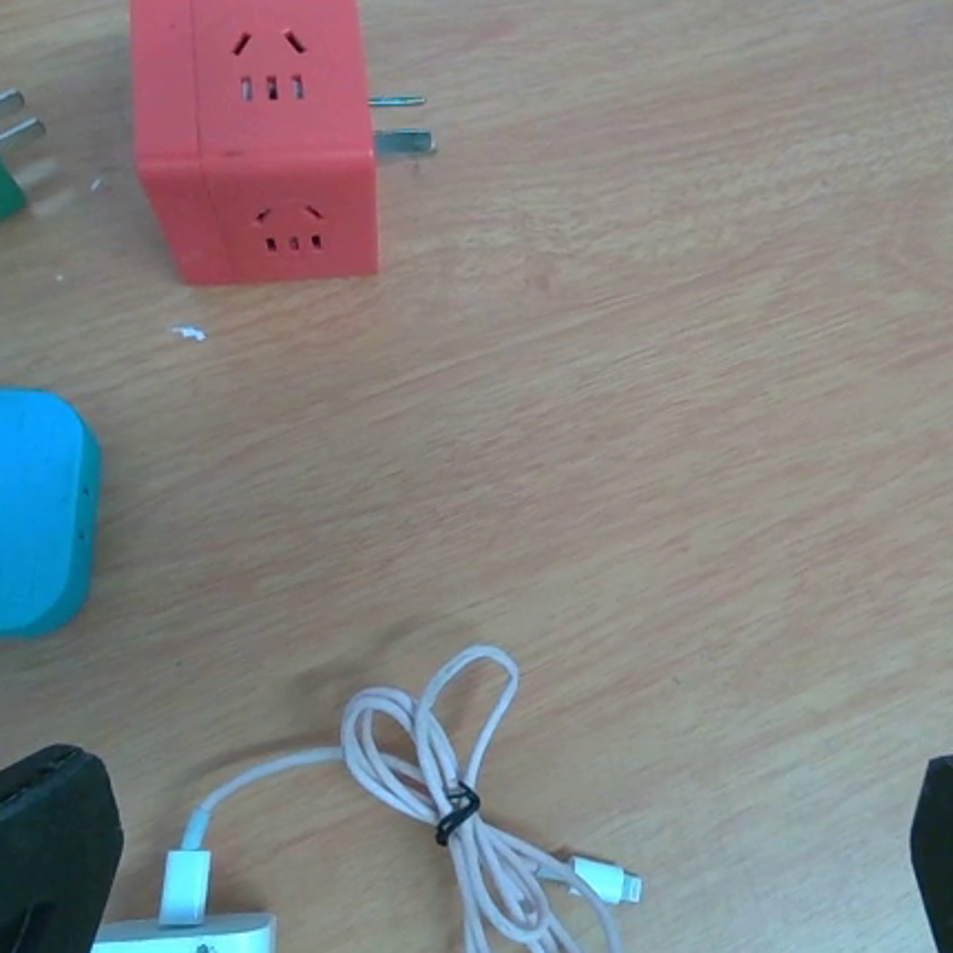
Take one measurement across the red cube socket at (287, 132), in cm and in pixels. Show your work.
Real span ≈ 5.8 cm
Edge pixels: (135, 138), (373, 129)
Span in the image = √((373 − 135)² + (138 − 129)²) = 238 px
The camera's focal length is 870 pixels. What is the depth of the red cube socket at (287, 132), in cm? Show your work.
Distance = focal length × real span / span in the image = 870 × 5.8 / 238 = 21.2 cm
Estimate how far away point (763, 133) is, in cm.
30.9
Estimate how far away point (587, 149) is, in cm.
29.7
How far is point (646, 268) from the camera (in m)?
0.286
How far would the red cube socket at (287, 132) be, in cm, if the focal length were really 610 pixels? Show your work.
Distance = focal length × real span / span in the image = 610 × 5.8 / 238 = 14.9 cm
